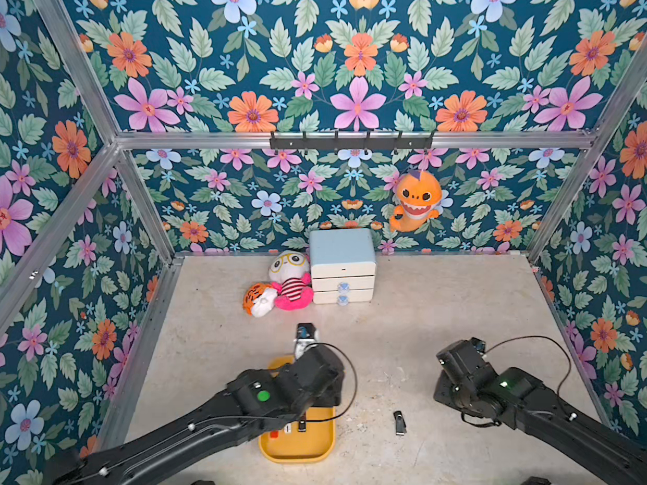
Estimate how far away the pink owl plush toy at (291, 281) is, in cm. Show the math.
Real size ≈ 18.5 cm
Edges: (291, 250), (291, 312)
Apparent size = 312 − 250 = 62 px
Focal length ≈ 380 px
Depth = focal length × real size / apparent size = 380 × 18.5 / 62 = 113.4 cm
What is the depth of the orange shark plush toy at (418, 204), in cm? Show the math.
Real size ≈ 10.9 cm
Edges: (398, 200), (439, 208)
Apparent size = √((439 − 398)² + (208 − 200)²) = 42 px
Depth = focal length × real size / apparent size = 380 × 10.9 / 42 = 98.6 cm
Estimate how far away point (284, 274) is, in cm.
108.9
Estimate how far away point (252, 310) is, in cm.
105.1
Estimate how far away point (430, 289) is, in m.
1.151
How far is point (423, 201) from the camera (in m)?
0.992
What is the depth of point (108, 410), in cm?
95.9
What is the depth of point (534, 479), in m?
0.689
